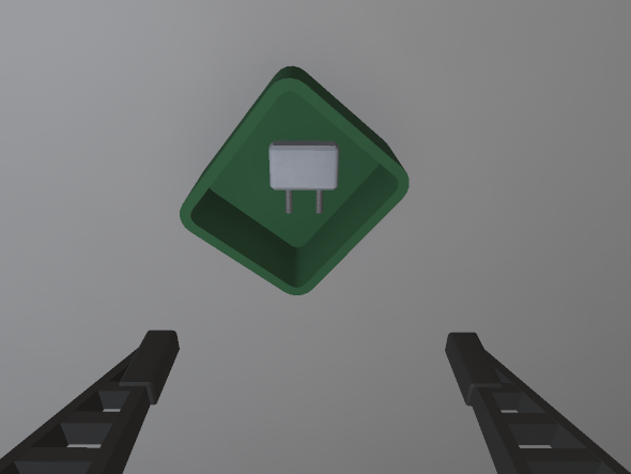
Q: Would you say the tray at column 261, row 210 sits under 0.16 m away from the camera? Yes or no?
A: no
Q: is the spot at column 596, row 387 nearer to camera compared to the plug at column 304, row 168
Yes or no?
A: no
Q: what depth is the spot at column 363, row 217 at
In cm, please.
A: Its depth is about 22.7 cm.
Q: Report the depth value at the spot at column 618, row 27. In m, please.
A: It's 0.223 m away.
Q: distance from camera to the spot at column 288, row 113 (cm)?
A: Somewhere near 23.8 cm.
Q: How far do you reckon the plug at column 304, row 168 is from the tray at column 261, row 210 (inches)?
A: That's roughly 1.8 in.
